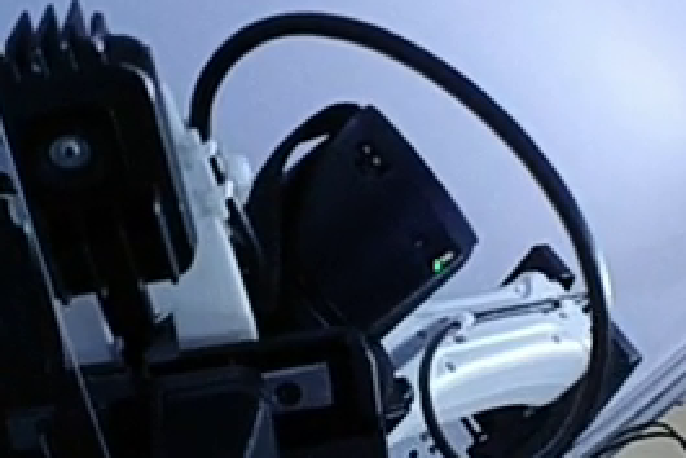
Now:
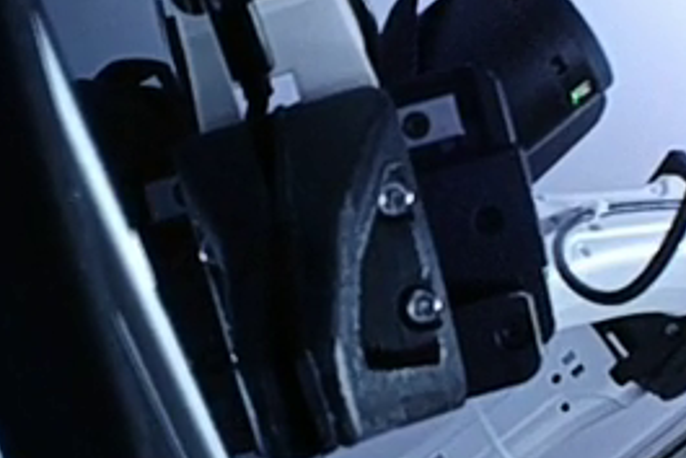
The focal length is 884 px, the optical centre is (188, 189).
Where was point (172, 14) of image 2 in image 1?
moved
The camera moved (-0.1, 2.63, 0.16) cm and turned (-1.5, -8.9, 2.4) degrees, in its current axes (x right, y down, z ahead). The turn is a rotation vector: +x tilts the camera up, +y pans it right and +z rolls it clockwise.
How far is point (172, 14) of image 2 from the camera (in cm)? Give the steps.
Same point in image 1: it moved, so can't triangulate
Depth by eye ≈ 17.7 cm
